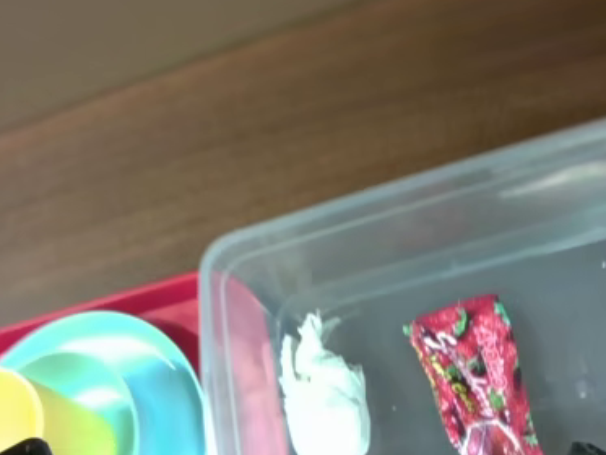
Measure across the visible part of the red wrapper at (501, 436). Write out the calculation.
Actual span: about 4.0 cm
Edge pixels: (459, 453), (532, 424)
Span in the image = sqrt((532 - 459)^2 + (453 - 424)^2) = 79 px
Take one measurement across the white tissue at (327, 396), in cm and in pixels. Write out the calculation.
Actual span: about 4.7 cm
Edge pixels: (282, 405), (366, 390)
Span in the image = sqrt((366 - 282)^2 + (405 - 390)^2) = 85 px
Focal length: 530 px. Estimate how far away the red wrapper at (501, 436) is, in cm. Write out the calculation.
Depth = focal length * actual span / span in the image = 530 * 4.0 / 79 = 26.8 cm
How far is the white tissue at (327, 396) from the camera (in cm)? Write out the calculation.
Depth = focal length * actual span / span in the image = 530 * 4.7 / 85 = 29.3 cm
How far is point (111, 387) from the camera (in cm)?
32.7
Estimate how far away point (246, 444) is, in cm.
22.9
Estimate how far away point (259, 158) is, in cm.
40.3
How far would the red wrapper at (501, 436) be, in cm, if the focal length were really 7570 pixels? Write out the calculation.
Depth = focal length * actual span / span in the image = 7570 * 4.0 / 79 = 383.3 cm
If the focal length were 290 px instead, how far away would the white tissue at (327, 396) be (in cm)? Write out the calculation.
Depth = focal length * actual span / span in the image = 290 * 4.7 / 85 = 16.0 cm
